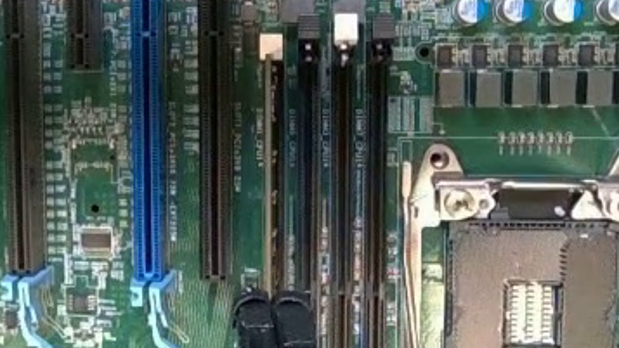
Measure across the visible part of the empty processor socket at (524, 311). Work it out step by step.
Real span ≈ 4.9 cm
Endpoints: (448, 308), (616, 316)
Span in the image = √((616 − 448)² + (316 − 308)²) = 168 px
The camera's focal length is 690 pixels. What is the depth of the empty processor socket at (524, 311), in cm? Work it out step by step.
Distance from the camera = focal length × real span ÷ span in the image = 690 × 4.9 ÷ 168 = 20.1 cm
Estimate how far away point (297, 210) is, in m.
0.211
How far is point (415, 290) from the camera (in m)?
0.209
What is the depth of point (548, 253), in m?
0.204
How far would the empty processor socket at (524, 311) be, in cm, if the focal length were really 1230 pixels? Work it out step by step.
Distance from the camera = focal length × real span ÷ span in the image = 1230 × 4.9 ÷ 168 = 35.9 cm
